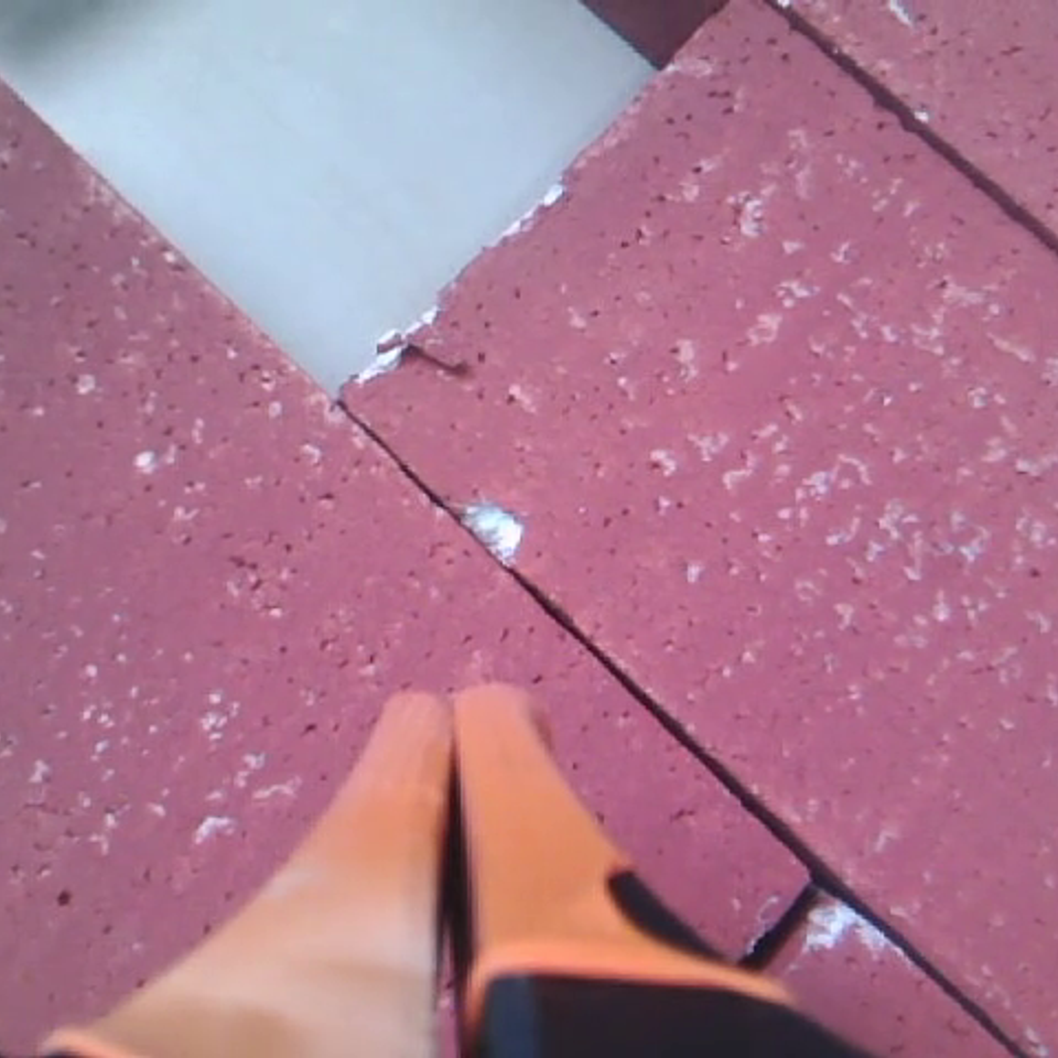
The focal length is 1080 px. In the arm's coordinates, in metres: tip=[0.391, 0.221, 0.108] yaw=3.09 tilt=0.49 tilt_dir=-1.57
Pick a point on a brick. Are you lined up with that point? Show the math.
Brick: at (827, 450)
Going straight down, the gripper lands at: (462, 714)
Gap right in the image ≈ 0.068 m
Gap up in the image ≈ 0.051 m
Image right, in the arm's axes = (cos(yaw), sin(yaw)) = (cos(3.09), sin(3.09)) = (-0.999, 0.052)
Image up, in the arm's axes = (-sin(yaw), cos(yaw)) = (-0.052, -0.999)
Move = gap right * image right + gap up * image up = 0.068 * (-0.999, 0.052) + 0.051 * (-0.052, -0.999) = (-0.071, -0.047) m
Target = tip + move = (0.391, 0.221) + (-0.071, -0.047) = (0.320, 0.174) m
Distance to move = sqrt((-0.071)^2 + (-0.047)^2) = 0.085 m
Lined up (within 0.02 m)? 0.085 >= 0.02, so no
